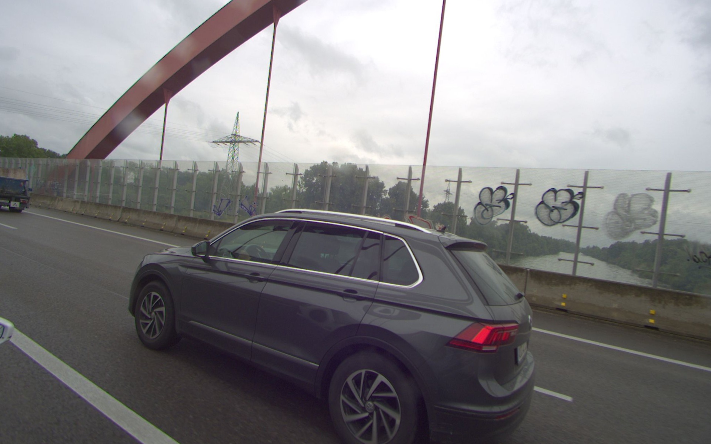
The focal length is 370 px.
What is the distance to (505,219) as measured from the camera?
1250 centimetres

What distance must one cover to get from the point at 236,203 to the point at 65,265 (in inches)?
473

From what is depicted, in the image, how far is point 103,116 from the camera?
29.2 m

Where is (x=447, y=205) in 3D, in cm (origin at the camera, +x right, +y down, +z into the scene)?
(337, -93, 1360)

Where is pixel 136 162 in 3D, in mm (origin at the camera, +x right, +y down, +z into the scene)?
(-15022, -4564, 24821)

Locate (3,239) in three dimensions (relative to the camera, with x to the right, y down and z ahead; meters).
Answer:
(-9.86, 0.21, 10.20)

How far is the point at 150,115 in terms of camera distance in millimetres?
27992

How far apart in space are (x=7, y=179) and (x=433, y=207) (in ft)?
74.6

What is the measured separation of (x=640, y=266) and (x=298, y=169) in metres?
13.6

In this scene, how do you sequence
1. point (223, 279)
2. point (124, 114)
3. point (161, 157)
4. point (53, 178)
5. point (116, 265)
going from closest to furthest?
point (223, 279)
point (116, 265)
point (161, 157)
point (124, 114)
point (53, 178)

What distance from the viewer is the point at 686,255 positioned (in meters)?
9.95

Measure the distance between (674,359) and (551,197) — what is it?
6.00 metres

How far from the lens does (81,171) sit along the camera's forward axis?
32152mm

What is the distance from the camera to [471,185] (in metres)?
13.0

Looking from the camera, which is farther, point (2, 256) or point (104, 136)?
point (104, 136)

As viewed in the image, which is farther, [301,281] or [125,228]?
[125,228]

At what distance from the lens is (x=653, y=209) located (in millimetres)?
10351

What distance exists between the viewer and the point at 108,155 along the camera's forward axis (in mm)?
31186

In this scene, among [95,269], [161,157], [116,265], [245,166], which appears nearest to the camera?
[95,269]

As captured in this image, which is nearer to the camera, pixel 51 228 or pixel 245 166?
pixel 51 228

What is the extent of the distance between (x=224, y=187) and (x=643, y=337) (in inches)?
730

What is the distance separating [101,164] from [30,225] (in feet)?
50.4

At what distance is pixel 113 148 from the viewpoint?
30522 millimetres
